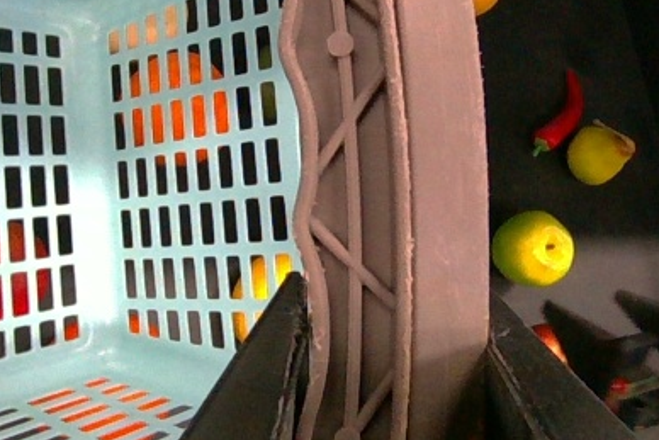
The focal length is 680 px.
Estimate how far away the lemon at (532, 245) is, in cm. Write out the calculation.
Actual size: about 7.7 cm
Opposite edges: (532, 211), (532, 284)
Apparent size = 284 - 211 = 73 px
Depth = focal length * actual size / apparent size = 680 * 7.7 / 73 = 71.7 cm
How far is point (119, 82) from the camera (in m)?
0.368
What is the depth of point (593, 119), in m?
0.901
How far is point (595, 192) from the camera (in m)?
0.851
